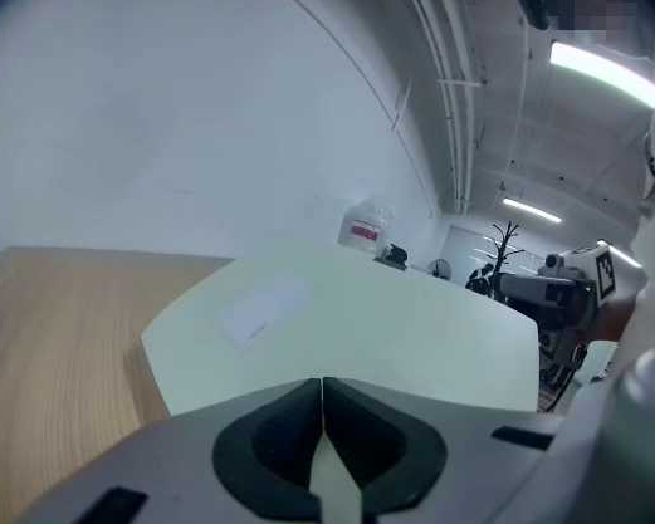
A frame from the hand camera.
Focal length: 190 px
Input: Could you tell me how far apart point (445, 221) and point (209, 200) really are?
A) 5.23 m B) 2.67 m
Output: A
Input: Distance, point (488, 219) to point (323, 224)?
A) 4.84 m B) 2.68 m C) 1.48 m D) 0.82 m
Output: A
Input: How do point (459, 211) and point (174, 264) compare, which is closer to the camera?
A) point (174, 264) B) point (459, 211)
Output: A
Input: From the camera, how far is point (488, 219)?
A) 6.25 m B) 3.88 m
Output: B
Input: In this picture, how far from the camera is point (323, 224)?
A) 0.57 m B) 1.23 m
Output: B
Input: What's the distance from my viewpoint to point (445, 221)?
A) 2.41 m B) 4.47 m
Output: B
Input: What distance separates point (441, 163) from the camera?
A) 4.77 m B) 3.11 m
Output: B
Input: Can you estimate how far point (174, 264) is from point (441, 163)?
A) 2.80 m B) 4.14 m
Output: B
